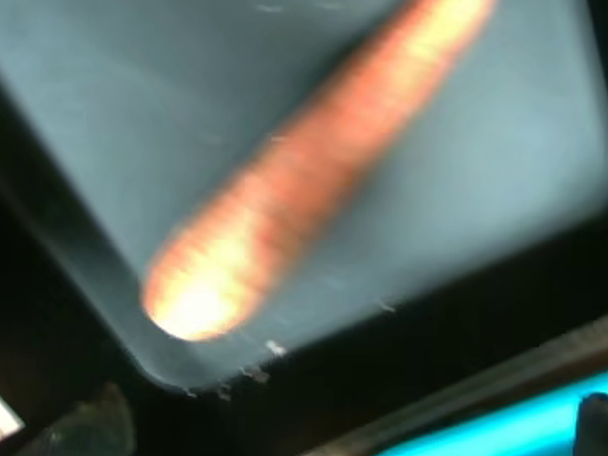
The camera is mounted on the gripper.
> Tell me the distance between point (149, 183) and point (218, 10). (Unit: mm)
53 mm
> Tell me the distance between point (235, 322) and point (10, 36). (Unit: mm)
103 mm
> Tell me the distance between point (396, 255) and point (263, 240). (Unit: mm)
44 mm
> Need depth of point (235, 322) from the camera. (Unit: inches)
7.1 in
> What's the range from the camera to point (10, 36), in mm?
147 mm
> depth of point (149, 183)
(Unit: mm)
165 mm
